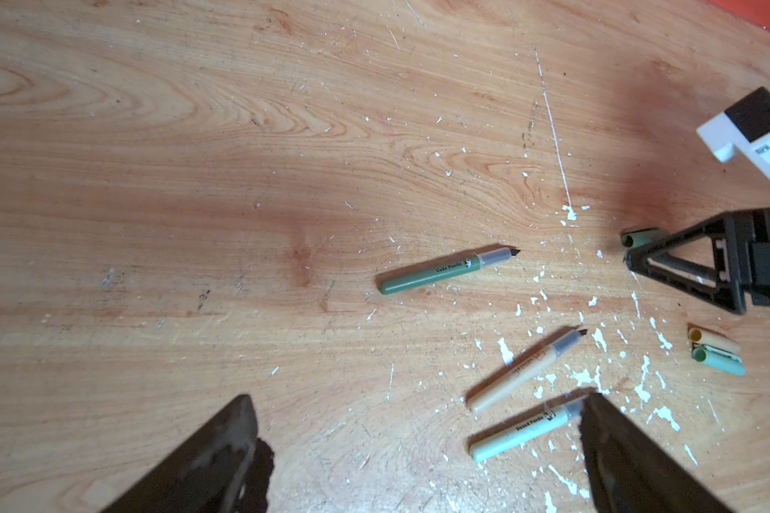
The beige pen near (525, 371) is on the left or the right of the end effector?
Right.
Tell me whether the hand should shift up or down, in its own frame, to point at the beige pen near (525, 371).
In the gripper's own frame, pointing straight at the beige pen near (525, 371) requires the gripper to move down.
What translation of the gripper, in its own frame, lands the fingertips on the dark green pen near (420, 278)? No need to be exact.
Right by 1 centimeter, down by 6 centimeters and forward by 14 centimeters.
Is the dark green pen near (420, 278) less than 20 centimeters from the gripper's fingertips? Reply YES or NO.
YES.
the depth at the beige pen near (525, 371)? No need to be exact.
About 25 centimeters.
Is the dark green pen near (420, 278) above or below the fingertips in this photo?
The dark green pen near (420, 278) appears above the fingertips in the photo.
